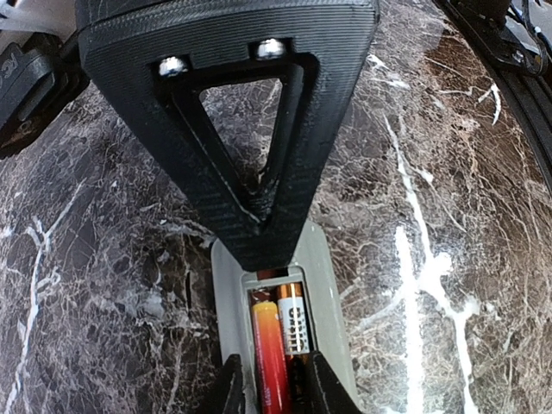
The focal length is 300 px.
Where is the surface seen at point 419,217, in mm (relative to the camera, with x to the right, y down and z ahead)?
(77, 5, 138)

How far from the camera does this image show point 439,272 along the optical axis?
12.4 cm

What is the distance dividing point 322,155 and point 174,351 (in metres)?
0.106

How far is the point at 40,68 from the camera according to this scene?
0.067m

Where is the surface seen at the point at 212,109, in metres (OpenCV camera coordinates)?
(-0.036, -0.063, 0.180)

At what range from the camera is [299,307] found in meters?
0.104

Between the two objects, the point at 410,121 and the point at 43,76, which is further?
the point at 410,121

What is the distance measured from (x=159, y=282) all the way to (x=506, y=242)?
18.5cm

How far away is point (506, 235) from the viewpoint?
0.420ft

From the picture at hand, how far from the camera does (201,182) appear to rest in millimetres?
73

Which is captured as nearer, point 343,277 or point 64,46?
point 64,46

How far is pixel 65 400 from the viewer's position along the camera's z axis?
10.5cm

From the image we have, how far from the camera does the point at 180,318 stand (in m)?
0.125

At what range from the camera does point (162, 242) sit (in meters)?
0.142

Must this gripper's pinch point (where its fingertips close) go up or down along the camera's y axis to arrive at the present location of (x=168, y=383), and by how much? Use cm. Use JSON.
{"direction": "down", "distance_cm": 2.4}

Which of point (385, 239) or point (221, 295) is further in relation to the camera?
point (385, 239)

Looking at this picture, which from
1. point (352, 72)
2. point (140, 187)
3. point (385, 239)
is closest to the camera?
point (352, 72)

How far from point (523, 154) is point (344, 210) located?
14.6 centimetres

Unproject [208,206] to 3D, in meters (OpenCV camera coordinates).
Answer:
(-0.016, 0.000, 0.077)

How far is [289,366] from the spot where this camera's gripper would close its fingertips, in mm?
5

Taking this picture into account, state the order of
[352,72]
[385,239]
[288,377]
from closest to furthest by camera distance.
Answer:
[352,72], [288,377], [385,239]

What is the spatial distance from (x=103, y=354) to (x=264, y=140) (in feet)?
0.471

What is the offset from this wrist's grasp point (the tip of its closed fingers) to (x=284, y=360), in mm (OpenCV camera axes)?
(3, -1, 2)

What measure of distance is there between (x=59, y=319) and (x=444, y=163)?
0.234 meters

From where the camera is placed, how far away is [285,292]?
10.7cm

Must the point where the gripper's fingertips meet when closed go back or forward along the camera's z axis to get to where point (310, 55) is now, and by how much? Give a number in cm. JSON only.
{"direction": "back", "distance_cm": 3.6}

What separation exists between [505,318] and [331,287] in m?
0.100
